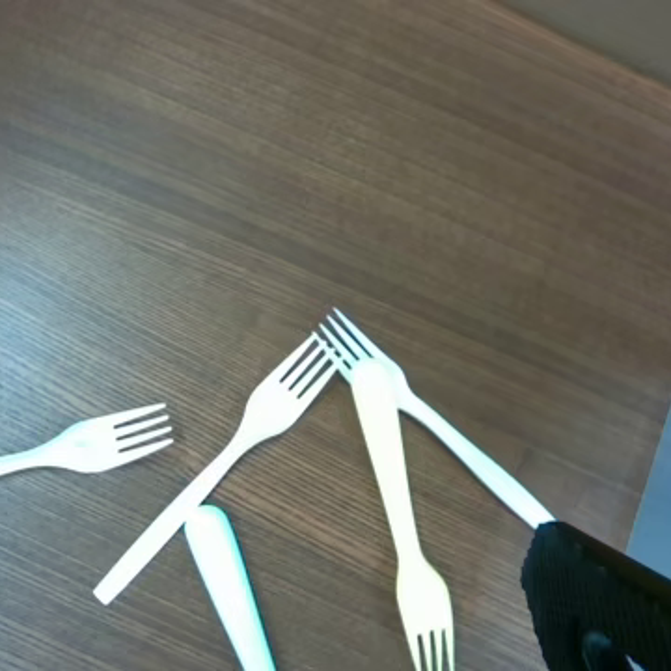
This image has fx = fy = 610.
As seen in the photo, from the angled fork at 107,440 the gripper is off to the right.
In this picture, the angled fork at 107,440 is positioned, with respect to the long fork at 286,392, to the left.
